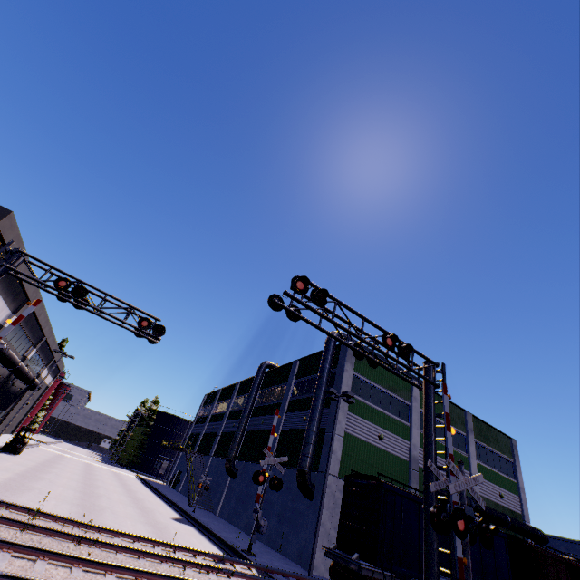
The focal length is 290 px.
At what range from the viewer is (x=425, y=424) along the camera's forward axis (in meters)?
11.3

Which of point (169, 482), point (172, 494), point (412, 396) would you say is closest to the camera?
point (412, 396)

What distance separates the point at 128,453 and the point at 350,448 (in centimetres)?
5882

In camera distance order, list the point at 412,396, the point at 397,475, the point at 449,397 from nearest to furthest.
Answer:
the point at 449,397 → the point at 397,475 → the point at 412,396

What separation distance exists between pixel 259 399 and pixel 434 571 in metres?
27.6

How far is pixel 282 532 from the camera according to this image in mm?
20000

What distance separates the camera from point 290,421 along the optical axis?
26312 millimetres

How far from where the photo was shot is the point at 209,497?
3192 centimetres

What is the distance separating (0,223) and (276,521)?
2545cm

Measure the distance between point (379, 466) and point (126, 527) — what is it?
1660 cm

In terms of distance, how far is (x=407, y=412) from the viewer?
84.1ft

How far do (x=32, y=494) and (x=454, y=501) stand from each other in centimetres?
1877

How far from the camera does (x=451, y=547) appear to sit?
9.09 metres

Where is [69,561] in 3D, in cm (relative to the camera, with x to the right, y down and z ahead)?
(-571, 702, 750)

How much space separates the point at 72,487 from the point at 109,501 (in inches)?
120

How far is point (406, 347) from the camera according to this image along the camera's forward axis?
438 inches

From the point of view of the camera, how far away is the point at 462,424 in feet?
94.7

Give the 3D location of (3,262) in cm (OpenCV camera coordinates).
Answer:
(-1325, -128, 1340)

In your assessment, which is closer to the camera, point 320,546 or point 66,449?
point 320,546

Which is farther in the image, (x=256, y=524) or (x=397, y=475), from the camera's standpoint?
(x=397, y=475)

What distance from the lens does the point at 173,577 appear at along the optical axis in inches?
333

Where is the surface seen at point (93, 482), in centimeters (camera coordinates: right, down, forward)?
(-1697, 1665, 2508)

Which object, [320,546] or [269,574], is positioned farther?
[320,546]
